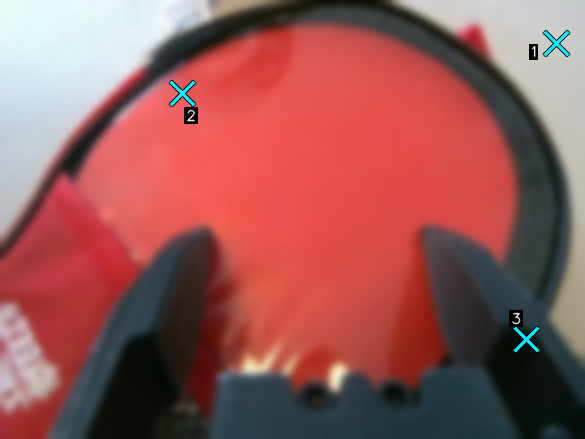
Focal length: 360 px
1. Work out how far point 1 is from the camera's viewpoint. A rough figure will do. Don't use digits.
Sixteen centimetres
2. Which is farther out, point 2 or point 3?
Point 2
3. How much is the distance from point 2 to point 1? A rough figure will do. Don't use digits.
Seventeen centimetres
